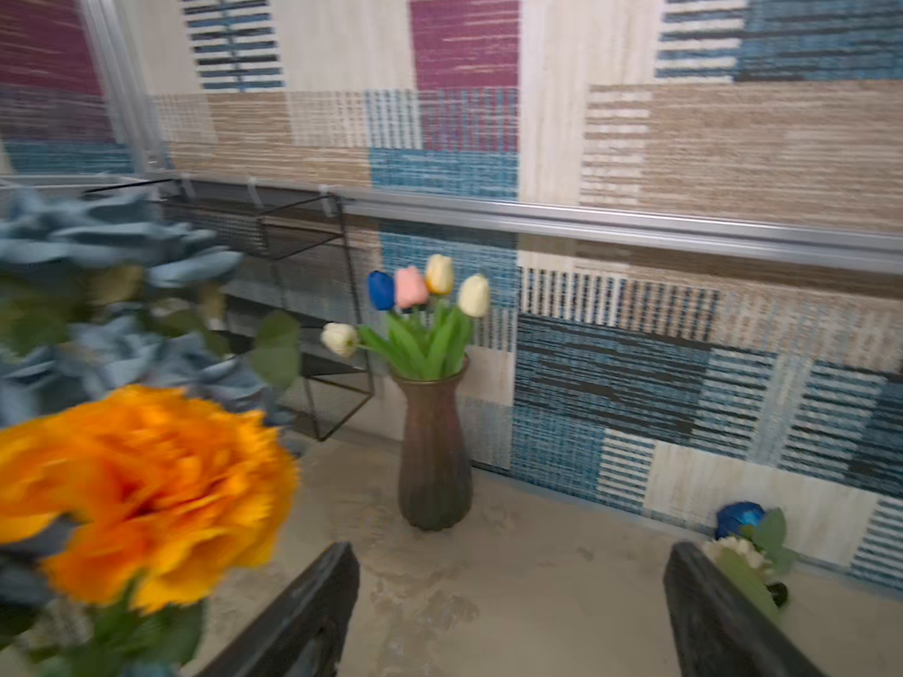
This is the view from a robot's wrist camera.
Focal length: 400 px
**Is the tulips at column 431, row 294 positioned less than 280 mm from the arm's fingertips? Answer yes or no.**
no

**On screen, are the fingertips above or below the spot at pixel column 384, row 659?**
above

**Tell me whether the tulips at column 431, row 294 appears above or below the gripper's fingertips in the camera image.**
above

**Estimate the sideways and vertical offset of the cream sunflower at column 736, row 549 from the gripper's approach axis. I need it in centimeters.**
right: 24.4 cm and down: 28.8 cm

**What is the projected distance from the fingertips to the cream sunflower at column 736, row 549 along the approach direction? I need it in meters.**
0.223 m

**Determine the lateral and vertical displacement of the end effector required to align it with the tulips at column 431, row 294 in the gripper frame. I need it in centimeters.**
left: 8.9 cm and down: 7.2 cm

